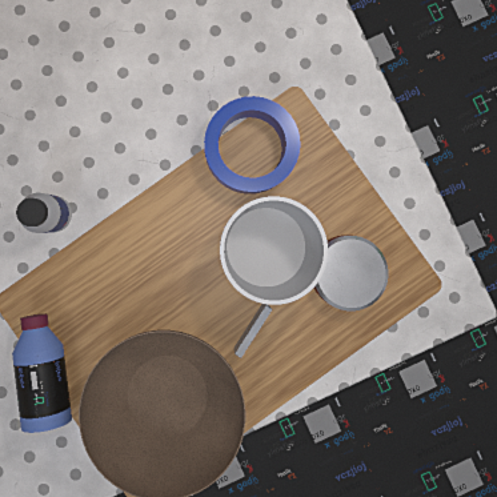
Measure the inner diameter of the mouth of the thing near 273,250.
Around 10 cm
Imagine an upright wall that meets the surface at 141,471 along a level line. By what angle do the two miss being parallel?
Around 27 deg
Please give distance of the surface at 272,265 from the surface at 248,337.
Around 9 cm
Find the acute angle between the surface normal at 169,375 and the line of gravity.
Around 0 deg
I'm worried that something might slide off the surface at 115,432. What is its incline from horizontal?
Around 53 deg
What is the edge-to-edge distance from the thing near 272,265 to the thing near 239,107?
Around 1 cm
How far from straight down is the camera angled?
Around 4 deg
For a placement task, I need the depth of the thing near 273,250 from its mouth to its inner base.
Around 10 cm
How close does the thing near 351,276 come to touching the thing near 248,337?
Around 6 cm
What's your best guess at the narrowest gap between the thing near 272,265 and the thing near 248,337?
Around 1 cm
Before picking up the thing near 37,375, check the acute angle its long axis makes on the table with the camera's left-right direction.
Around 82 deg
